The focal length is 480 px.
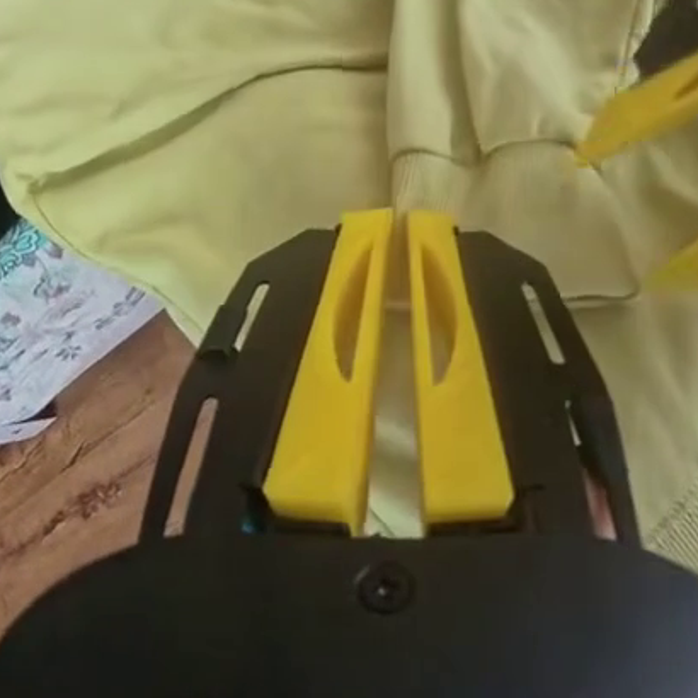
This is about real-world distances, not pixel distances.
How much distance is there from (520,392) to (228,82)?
0.24 m

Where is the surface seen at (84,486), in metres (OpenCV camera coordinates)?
(-0.515, 0.293, 0.883)

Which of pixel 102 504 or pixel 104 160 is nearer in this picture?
pixel 104 160

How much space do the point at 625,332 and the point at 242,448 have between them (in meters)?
0.19

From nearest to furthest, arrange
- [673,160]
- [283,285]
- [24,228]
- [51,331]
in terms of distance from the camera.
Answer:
[283,285]
[673,160]
[24,228]
[51,331]

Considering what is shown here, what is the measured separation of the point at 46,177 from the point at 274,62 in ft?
0.49

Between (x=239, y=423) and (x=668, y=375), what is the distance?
19.8 cm

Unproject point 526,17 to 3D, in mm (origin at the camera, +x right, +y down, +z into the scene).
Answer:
(98, -178, 208)

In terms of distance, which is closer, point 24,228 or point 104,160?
point 104,160

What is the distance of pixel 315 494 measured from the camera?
71mm

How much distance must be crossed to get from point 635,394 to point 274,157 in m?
0.21

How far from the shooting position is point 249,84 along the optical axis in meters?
0.24

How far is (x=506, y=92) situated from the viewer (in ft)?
0.64

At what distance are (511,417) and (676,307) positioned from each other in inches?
7.21

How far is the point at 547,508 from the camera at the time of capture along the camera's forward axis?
0.07 meters

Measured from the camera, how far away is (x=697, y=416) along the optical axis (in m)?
0.19

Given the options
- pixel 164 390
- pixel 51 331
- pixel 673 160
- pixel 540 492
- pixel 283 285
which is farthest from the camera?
pixel 164 390

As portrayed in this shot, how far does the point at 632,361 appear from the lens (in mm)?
197

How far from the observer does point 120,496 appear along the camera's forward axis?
2.880ft

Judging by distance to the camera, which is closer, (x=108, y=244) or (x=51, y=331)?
(x=108, y=244)

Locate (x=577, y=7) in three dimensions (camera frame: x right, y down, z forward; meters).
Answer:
(0.130, -0.188, 0.203)

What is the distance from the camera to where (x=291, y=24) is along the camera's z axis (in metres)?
0.25

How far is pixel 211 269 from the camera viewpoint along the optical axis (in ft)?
0.76
